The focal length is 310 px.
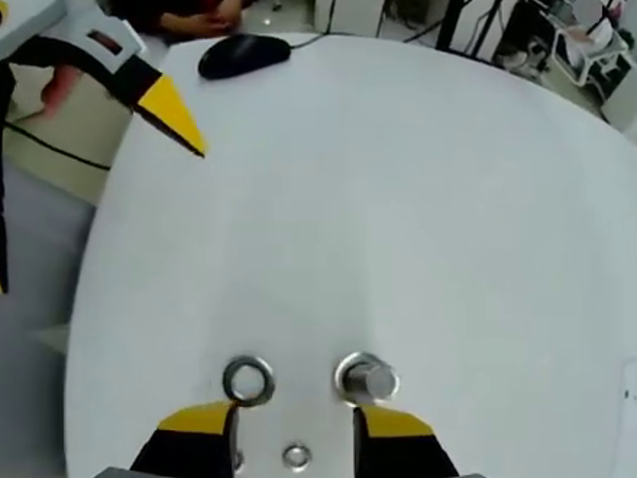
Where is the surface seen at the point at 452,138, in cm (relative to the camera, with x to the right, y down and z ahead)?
(14.0, -10.6, 28.7)

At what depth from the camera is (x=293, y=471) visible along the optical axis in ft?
0.520

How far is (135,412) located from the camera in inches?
6.45

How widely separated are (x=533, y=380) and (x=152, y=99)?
328mm

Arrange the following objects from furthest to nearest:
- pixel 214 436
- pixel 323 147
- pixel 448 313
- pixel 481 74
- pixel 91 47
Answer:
pixel 481 74
pixel 323 147
pixel 448 313
pixel 91 47
pixel 214 436

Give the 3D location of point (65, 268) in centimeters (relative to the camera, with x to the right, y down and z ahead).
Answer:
(-21.9, 1.9, 20.2)

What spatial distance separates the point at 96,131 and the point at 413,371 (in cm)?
127.6

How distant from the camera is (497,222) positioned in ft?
0.817

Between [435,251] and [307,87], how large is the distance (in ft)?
0.688

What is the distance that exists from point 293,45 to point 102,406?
43.4 centimetres

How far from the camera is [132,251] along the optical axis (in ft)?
0.705

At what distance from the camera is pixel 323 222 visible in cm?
23.5

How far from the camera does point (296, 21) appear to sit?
159.9cm

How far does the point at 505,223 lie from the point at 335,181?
164 mm

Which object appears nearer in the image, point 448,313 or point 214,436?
point 214,436

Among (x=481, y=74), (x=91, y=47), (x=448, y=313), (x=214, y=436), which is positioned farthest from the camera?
(x=481, y=74)

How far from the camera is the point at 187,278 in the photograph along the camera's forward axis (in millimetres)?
209

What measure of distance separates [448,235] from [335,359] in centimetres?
13.5

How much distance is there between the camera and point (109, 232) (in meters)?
0.221

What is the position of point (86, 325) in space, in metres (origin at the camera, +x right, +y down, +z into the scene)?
(-0.184, 0.064, 0.186)

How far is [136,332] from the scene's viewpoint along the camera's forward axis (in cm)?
18.9

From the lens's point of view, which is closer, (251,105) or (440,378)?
(440,378)

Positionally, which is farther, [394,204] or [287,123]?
[287,123]
